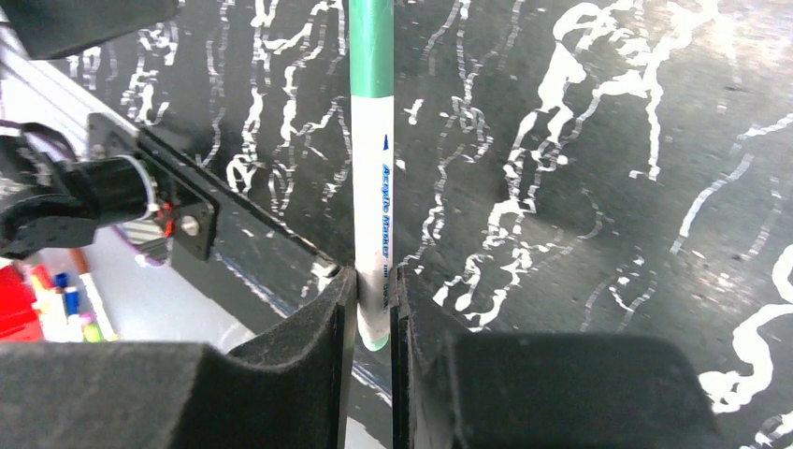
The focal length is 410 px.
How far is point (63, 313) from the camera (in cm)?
58.6
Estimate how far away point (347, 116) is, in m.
0.273
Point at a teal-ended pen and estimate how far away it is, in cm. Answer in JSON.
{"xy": [381, 86], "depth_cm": 11.3}
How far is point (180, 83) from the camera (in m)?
0.345
